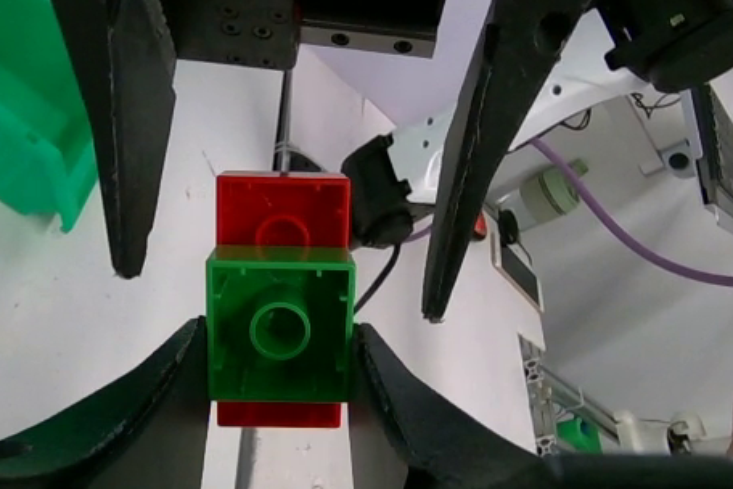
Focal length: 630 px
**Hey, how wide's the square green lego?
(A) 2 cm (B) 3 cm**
(B) 3 cm

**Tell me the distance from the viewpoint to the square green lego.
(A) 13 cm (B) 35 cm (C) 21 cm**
(A) 13 cm

